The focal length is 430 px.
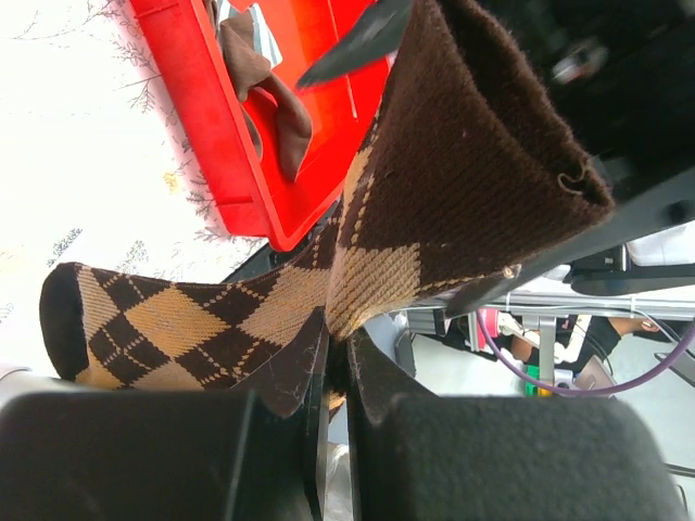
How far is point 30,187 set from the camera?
0.289 metres

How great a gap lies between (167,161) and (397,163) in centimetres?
33.4

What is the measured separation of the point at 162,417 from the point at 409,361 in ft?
3.383

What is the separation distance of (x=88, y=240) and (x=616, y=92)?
34.3 cm

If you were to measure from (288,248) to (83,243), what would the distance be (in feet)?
0.593

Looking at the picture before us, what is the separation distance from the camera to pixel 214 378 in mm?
178

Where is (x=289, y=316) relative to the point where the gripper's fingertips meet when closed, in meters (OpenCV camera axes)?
(-0.019, 0.003, 0.023)

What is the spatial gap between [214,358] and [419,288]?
10.4cm

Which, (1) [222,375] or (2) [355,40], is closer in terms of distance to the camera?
(2) [355,40]

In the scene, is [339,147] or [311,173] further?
[339,147]

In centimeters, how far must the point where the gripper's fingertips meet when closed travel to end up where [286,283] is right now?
3.3

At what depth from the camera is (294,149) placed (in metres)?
0.523

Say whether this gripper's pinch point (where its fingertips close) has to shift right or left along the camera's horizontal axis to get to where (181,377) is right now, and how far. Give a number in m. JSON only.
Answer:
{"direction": "left", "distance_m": 0.067}

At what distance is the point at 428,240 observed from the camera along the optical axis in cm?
11.7

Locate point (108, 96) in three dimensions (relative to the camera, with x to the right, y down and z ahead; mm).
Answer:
(-186, -136, 339)

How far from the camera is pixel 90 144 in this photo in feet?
1.070

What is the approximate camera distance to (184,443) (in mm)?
33

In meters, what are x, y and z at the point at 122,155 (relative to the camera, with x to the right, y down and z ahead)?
(-0.180, -0.090, 0.351)

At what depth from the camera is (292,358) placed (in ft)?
0.319

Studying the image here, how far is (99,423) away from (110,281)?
0.206 metres

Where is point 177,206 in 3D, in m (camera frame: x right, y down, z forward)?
(-0.154, -0.055, 0.404)

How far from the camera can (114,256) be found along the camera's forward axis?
346 mm

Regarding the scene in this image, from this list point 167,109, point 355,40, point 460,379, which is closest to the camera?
point 355,40

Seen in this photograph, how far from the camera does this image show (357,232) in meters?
0.129

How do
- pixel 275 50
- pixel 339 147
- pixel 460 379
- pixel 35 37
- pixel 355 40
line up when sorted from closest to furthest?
pixel 355 40, pixel 35 37, pixel 275 50, pixel 339 147, pixel 460 379

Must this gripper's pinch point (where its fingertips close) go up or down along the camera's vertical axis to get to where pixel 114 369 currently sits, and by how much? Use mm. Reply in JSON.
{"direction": "down", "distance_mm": 33}

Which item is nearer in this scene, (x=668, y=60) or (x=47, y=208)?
(x=668, y=60)
